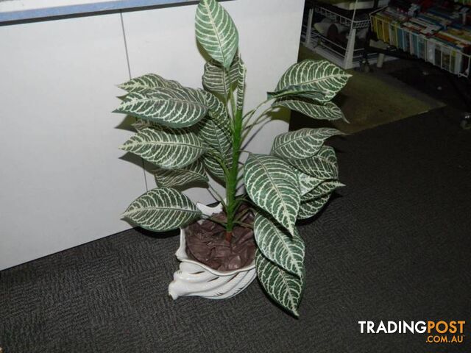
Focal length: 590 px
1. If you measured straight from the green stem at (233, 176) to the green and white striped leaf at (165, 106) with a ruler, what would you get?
36 cm
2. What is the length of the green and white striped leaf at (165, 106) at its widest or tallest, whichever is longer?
21 cm
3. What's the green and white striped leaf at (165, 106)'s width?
9 cm
